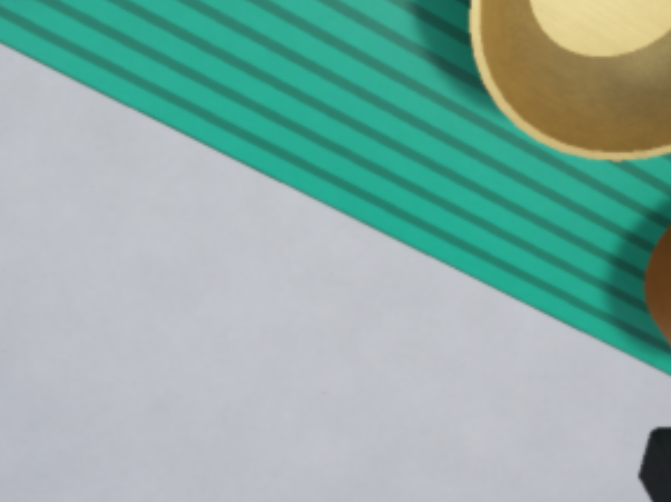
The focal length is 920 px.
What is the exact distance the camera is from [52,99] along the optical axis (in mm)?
1311

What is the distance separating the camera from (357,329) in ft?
5.193

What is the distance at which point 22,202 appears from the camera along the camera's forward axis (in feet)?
4.567

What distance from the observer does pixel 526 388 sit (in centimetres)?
168.5

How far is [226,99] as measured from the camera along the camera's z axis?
36.5cm

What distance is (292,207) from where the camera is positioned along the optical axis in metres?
1.447
